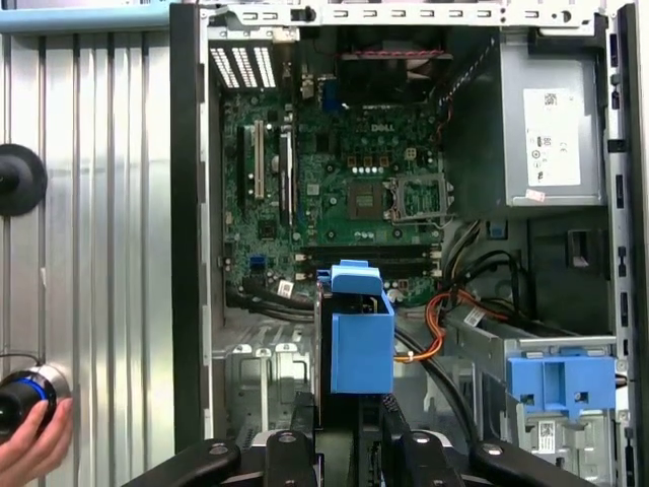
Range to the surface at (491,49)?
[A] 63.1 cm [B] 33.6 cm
B
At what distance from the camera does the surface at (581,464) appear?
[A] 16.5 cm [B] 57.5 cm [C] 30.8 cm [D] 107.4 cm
C
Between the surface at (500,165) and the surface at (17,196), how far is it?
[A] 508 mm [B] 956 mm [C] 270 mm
A
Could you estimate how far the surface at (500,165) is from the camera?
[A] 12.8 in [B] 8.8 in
A
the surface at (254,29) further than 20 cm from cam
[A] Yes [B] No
A
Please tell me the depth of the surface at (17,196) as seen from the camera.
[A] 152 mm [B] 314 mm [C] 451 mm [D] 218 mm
C
